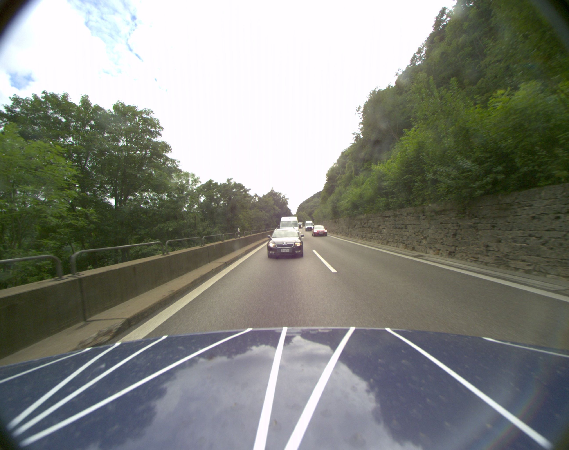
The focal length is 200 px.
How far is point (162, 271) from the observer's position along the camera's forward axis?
17.1 ft

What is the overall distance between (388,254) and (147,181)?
58.6ft

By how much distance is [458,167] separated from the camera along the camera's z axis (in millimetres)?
7243

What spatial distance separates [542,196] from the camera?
5.10 meters

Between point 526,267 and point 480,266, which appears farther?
point 480,266

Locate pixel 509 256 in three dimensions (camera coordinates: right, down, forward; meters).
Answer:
(6.22, 0.80, 5.54)

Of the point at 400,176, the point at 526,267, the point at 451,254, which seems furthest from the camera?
the point at 400,176

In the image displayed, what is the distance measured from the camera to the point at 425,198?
32.4 ft

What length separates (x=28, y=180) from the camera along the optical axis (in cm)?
845

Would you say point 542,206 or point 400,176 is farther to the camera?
point 400,176

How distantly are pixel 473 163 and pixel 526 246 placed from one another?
3089mm

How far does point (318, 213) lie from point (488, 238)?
155ft

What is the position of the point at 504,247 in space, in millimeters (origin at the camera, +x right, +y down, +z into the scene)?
(6270, 573, 5716)

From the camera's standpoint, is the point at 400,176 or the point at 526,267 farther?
the point at 400,176

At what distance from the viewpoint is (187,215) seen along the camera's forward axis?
19.7 meters

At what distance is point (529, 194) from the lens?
229 inches

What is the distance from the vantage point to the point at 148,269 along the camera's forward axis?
4.73 m

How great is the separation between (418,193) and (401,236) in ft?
7.94

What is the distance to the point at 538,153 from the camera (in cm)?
533

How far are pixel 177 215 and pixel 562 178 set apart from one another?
1909 cm

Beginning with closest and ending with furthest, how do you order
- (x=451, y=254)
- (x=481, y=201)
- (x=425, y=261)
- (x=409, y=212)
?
(x=481, y=201), (x=451, y=254), (x=425, y=261), (x=409, y=212)

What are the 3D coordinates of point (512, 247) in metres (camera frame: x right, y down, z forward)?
(6.28, 0.56, 5.52)

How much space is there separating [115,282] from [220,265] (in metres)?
4.45
